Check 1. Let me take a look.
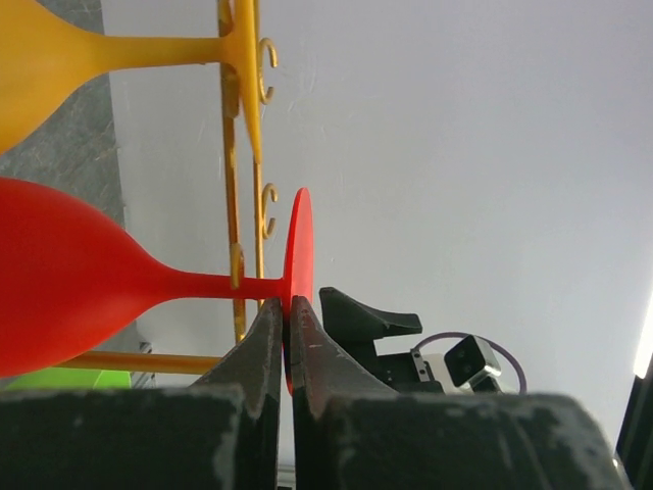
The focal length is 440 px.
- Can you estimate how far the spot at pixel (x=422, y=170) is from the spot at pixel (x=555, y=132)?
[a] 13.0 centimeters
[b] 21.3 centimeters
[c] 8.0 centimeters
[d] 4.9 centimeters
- [b]
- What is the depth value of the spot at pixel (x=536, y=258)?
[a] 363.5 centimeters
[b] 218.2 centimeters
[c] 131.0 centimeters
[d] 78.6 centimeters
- [d]
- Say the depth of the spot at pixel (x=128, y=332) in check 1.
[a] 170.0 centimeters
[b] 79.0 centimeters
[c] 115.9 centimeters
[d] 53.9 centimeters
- [b]
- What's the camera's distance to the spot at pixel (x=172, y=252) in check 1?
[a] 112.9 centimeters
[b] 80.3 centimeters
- [b]
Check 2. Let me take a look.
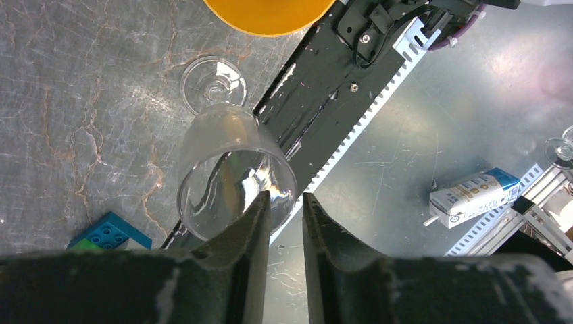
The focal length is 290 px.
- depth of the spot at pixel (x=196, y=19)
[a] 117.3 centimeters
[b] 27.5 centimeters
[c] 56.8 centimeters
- [b]
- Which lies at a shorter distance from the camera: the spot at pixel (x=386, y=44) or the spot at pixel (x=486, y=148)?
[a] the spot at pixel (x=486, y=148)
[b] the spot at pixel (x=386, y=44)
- [b]
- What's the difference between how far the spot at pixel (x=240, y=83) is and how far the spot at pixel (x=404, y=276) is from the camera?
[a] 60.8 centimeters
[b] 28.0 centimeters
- [b]
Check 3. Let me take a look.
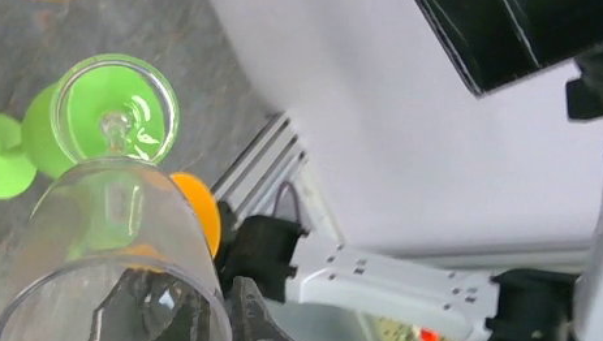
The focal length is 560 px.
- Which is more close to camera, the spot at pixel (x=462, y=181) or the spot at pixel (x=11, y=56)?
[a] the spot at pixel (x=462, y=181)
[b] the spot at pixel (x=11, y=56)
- [b]
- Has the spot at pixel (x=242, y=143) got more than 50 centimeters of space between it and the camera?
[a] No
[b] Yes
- [b]
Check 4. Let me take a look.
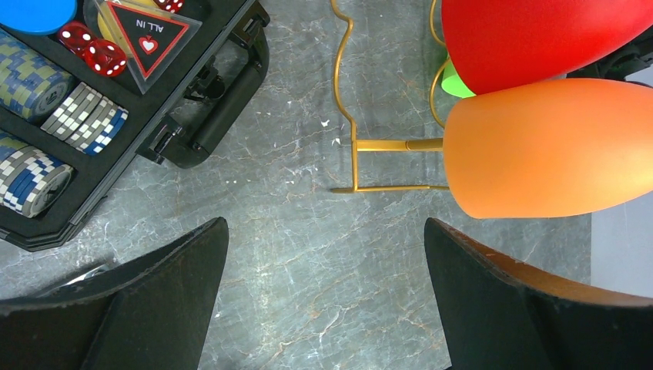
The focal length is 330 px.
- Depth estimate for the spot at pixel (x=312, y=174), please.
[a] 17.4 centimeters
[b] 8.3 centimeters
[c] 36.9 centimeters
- [c]
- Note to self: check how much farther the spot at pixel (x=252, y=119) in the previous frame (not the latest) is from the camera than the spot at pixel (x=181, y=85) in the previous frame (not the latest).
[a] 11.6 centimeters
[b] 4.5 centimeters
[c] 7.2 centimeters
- [a]
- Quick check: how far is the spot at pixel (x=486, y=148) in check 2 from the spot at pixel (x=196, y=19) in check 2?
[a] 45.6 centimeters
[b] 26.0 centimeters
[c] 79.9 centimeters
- [a]
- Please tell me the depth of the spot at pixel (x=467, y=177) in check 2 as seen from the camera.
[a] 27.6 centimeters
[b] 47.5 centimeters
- [b]
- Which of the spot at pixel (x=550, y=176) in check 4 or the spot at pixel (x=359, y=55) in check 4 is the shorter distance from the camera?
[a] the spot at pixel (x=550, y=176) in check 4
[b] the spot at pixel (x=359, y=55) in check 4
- [a]
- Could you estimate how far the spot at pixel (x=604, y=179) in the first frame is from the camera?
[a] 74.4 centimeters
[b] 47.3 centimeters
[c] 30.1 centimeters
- [a]
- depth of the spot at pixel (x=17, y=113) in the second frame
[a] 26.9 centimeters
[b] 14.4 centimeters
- [a]
